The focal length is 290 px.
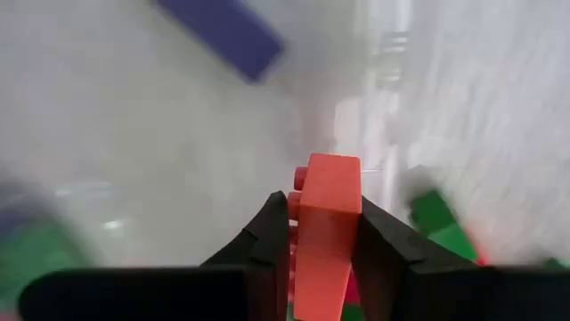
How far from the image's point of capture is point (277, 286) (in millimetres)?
72

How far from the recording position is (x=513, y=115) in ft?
0.501

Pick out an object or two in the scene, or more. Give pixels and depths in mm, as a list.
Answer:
- orange block (325, 233): 90 mm

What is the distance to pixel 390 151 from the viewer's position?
0.169 metres

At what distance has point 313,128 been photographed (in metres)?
0.166

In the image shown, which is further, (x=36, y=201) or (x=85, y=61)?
(x=36, y=201)

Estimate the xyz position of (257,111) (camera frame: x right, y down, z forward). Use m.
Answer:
(-0.016, -0.028, 0.164)

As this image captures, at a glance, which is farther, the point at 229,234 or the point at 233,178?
the point at 229,234

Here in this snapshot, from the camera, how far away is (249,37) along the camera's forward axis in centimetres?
13.2

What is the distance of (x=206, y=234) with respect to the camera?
8.38 inches

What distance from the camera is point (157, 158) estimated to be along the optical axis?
18.5 cm

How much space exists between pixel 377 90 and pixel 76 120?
0.588ft

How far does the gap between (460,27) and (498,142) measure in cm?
6.9

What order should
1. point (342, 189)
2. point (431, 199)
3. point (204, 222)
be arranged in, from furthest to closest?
point (204, 222) > point (431, 199) > point (342, 189)

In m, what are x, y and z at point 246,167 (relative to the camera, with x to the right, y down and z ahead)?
(-0.024, 0.003, 0.182)

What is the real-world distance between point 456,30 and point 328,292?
0.131 meters

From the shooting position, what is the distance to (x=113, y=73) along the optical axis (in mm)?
161

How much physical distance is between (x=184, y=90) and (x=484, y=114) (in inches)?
6.43
